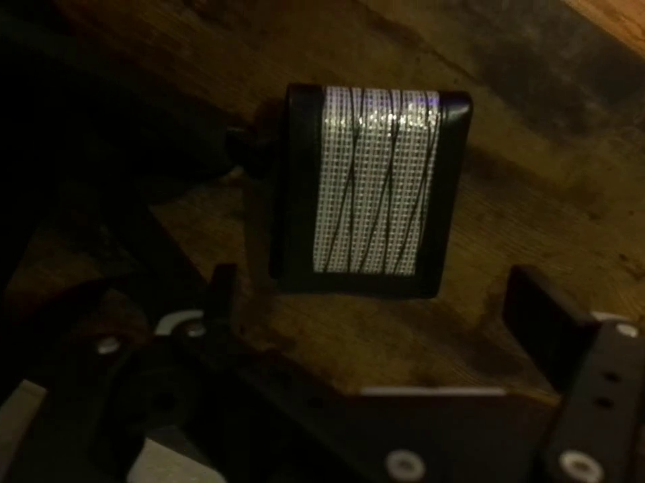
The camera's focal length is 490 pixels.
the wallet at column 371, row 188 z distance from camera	25 centimeters
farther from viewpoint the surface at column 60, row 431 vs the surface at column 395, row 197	the surface at column 395, row 197
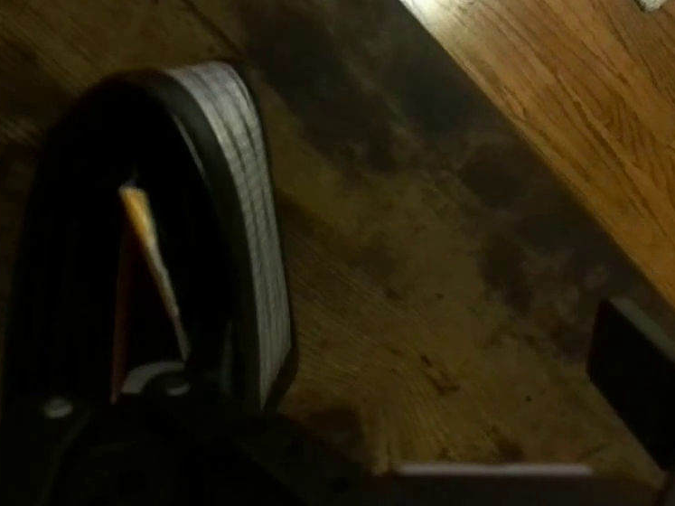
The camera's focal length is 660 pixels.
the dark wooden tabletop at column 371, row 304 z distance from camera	25 centimeters
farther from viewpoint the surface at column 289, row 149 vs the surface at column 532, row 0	the surface at column 532, row 0
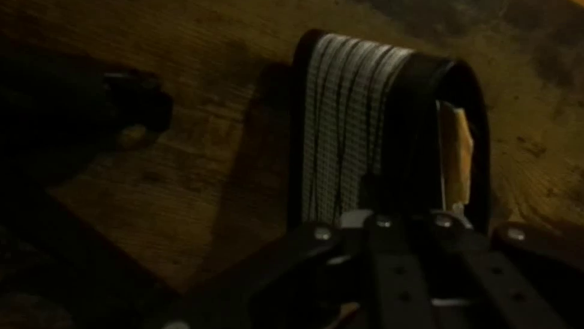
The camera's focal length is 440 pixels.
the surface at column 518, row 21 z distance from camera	25 centimeters
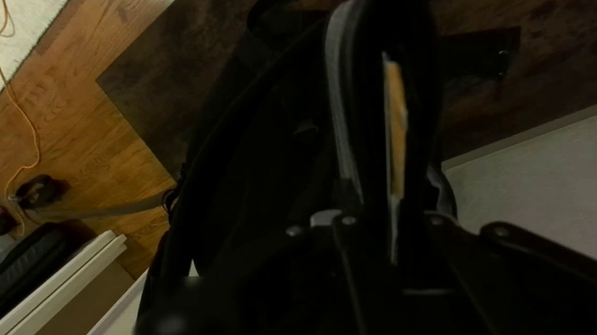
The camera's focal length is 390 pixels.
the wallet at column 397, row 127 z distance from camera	14 centimeters
